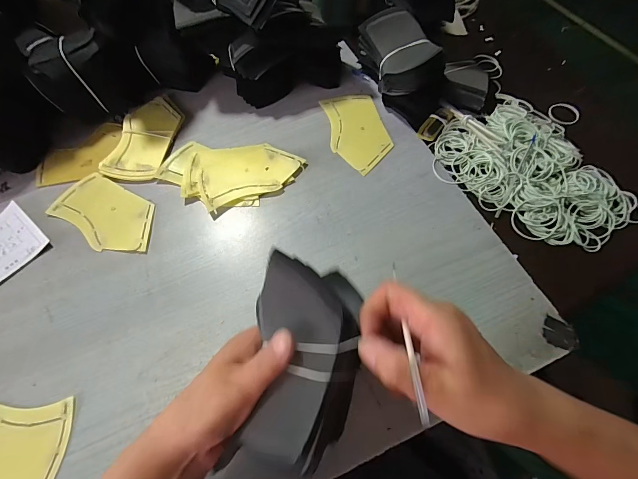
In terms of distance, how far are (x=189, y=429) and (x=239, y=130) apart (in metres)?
0.381

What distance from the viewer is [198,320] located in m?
0.351

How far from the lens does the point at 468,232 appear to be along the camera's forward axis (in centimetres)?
38.7

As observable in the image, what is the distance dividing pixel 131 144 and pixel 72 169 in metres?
0.084

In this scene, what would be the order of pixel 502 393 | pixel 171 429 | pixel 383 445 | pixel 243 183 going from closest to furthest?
pixel 502 393 → pixel 171 429 → pixel 383 445 → pixel 243 183

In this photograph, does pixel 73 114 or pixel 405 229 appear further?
pixel 73 114

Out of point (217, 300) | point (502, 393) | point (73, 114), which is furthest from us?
point (73, 114)

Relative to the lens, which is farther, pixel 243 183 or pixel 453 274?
pixel 243 183

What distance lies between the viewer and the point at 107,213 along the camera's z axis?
1.363 feet

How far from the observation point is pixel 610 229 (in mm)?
380

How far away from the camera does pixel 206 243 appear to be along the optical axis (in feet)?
1.290

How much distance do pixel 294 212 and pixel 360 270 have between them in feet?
0.365

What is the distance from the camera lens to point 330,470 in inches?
11.17

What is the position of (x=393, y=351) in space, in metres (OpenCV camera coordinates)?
(0.048, 0.072, 0.212)

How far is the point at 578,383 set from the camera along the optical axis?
3.885 feet

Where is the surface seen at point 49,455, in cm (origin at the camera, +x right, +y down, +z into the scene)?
(-24.1, 19.3, 29.6)

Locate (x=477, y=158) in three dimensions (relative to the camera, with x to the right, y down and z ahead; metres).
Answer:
(0.207, -0.106, 0.433)

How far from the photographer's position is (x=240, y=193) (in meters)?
0.420

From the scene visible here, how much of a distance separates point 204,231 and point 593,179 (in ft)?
1.569

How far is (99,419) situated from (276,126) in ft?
1.311

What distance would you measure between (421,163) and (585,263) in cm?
22.0

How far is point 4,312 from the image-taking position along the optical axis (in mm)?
361
